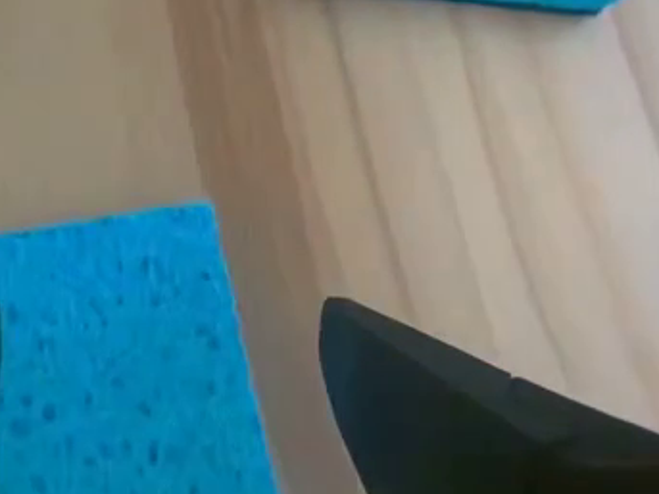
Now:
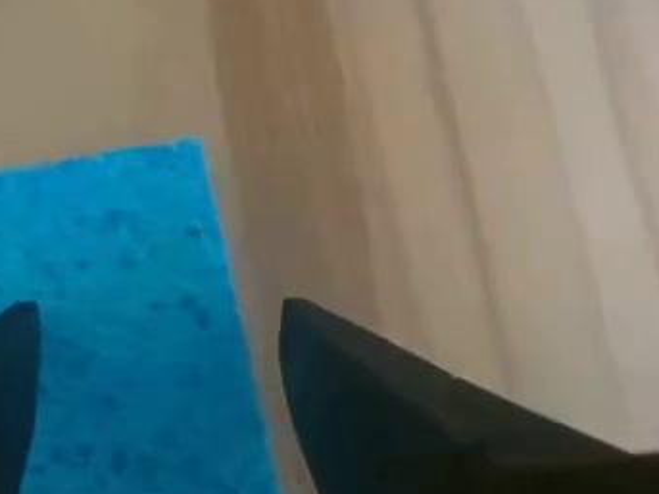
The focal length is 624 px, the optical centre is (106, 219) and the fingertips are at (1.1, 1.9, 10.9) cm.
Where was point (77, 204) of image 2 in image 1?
[115, 253]
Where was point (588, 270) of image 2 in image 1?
[474, 276]
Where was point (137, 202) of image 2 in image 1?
[162, 252]
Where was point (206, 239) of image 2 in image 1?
[216, 281]
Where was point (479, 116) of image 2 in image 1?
[391, 163]
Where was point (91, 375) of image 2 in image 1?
[129, 387]
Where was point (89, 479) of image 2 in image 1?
[130, 468]
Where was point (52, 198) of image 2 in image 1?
[95, 248]
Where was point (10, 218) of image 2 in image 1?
[62, 263]
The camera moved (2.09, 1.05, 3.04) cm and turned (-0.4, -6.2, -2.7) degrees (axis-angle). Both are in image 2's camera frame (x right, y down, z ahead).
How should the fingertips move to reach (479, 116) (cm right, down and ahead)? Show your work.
Match in image 1: (391, 163)
Lens distortion: small
Corrected for the turn = (391, 163) rotated by (0.4, 6.2, 2.7) degrees = (480, 171)
Shift in y = 171 - 116 = 55 px
Pixels from centre = 171 - 219 = -48 px
Depth = (focal length * move down - pixels from centre * move ahead) / shift = (624 * 1.05 - (-48) * 3.04) / 55 = (655.2 - (-145.92)) / 55 = 801.12 / 55 = 14.6 cm
Right of the camera = (x - centre x) * depth / focal length = (479 - 106) * 14.6 / 624 = 8.7 cm
Down from the camera = (y - centre y) * depth / focal length = (116 - 219) * 14.6 / 624 = -2.4 cm
From the fingertips = (right, down, depth) - fingertips = (8.7, -2.4, 14.6) - (1.1, 1.9, 10.9) = (7.6, -4.3, 3.7) cm
Between the fingers? no
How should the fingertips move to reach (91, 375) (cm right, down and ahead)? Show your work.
Match in image 1: (129, 387)
Lens distortion: small
Corrected for the turn = (129, 387) rotated by (0.4, 6.2, 2.7) degrees = (189, 386)
Shift in x = 189 - 91 = 98 px
Pixels from centre = 189 - 106 = 83 px
Depth = (focal length * move right - pixels from centre * move ahead) / shift = (624 * 2.09 - 83 * 3.04) / 98 = (1304.16 - 252.32) / 98 = 1051.84 / 98 = 10.7 cm
Right of the camera = (x - centre x) * depth / focal length = (91 - 106) * 10.7 / 624 = -0.3 cm
Down from the camera = (y - centre y) * depth / focal length = (375 - 219) * 10.7 / 624 = 2.7 cm
From the fingertips = (right, down, depth) - fingertips = (-0.3, 2.7, 10.7) - (1.1, 1.9, 10.9) = (-1.4, 0.8, -0.2) cm
Between the fingers? yes
